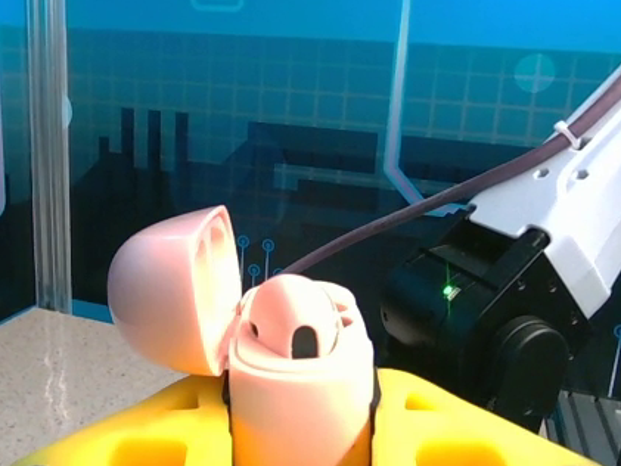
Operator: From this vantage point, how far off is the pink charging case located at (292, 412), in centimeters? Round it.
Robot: About 7 cm from the camera.
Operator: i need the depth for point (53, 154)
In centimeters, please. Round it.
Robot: Close to 83 cm.
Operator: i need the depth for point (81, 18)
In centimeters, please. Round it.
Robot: 78 cm.
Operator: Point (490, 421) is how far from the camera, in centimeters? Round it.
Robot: I'd say 7 cm.
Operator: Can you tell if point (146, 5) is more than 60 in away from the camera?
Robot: No
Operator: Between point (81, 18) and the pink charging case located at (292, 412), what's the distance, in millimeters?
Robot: About 845 mm.
